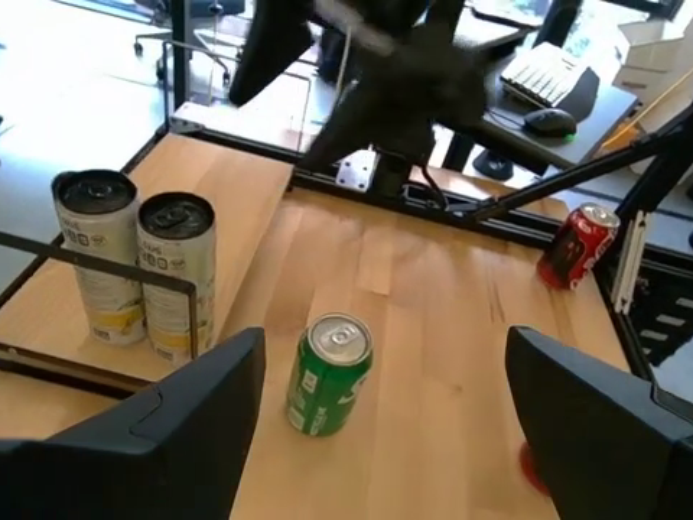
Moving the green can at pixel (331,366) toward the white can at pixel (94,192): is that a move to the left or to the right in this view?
left
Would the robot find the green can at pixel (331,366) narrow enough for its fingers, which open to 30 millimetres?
no
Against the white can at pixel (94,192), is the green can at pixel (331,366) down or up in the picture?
down
